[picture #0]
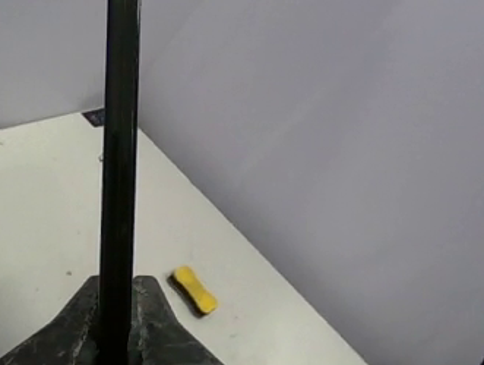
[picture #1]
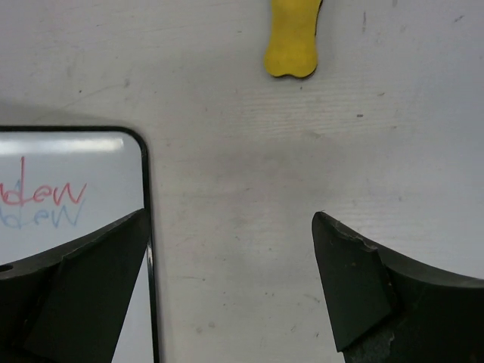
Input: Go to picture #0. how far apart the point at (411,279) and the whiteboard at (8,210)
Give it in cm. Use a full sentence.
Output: The point at (411,279) and the whiteboard at (8,210) sit about 64.9 centimeters from each other.
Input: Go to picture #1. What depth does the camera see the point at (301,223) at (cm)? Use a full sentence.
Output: The z-distance from the camera to the point at (301,223) is 25.7 centimeters.
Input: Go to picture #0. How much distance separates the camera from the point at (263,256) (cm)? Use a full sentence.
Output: From the lens, the point at (263,256) is about 104.0 centimeters away.
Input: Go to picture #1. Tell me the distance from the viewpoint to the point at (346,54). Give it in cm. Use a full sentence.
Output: The camera is separated from the point at (346,54) by 23.1 centimeters.
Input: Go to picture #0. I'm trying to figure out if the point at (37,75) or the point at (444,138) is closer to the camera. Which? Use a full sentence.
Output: Between the point at (37,75) and the point at (444,138), the one more in the foreground is the point at (37,75).
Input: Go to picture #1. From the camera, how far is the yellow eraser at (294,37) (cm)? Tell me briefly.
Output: The yellow eraser at (294,37) sits 22.1 centimeters from the camera.
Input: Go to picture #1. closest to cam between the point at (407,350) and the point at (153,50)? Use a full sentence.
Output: Of the point at (407,350) and the point at (153,50), nearest the camera position is the point at (407,350).
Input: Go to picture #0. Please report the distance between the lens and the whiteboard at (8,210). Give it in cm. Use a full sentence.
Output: Seen from the camera, the whiteboard at (8,210) lies at a depth of 64.9 centimeters.
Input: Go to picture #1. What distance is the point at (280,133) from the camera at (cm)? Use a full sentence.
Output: In camera coordinates, the point at (280,133) has a depth of 25.0 centimeters.
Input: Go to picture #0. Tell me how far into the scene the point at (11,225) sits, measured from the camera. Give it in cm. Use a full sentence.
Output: By my estimate, the point at (11,225) is 63.3 centimeters from the camera.
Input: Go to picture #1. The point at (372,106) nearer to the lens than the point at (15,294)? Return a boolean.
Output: false
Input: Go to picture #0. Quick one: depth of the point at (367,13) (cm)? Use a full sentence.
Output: By my estimate, the point at (367,13) is 90.5 centimeters from the camera.
